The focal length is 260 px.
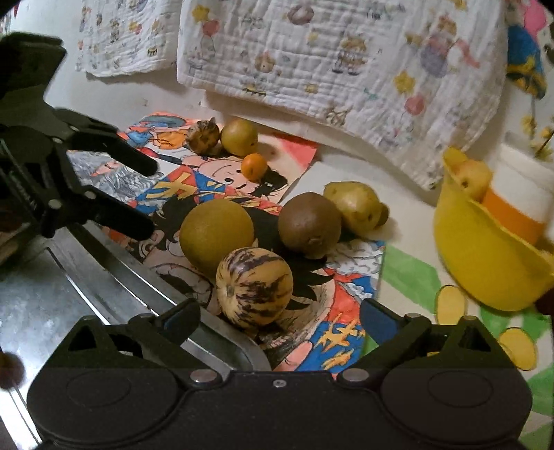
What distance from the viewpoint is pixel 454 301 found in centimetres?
21.2

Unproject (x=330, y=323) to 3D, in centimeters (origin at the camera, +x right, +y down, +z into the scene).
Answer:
(3.6, 6.1, 17.7)

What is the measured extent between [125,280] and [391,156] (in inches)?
13.10

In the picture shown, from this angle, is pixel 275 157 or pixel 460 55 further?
pixel 275 157

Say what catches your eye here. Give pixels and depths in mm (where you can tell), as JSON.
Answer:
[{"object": "yellow-green fruit", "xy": [238, 137], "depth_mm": 340}, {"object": "brown fruit", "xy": [309, 225], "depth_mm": 208}, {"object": "metal tray", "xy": [44, 304]}, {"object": "round yellow fruit", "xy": [216, 234], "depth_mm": 177}, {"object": "striped melon", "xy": [255, 287], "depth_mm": 148}, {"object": "potato", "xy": [355, 207], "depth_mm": 234}]

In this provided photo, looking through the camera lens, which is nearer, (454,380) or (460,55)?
(454,380)

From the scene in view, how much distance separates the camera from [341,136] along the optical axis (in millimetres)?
345

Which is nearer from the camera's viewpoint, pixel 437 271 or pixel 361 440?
pixel 361 440

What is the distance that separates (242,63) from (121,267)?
1.039 feet

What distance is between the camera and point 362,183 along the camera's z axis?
9.73 inches

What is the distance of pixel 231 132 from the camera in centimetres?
34.1

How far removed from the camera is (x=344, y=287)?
8.19 inches

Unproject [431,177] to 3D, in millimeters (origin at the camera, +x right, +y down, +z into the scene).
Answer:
(205, -84, 303)

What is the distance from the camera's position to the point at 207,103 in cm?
38.5

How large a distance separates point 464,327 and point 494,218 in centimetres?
13.7

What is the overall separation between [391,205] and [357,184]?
0.349 ft

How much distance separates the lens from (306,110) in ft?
1.07

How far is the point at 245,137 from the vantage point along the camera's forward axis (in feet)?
1.11
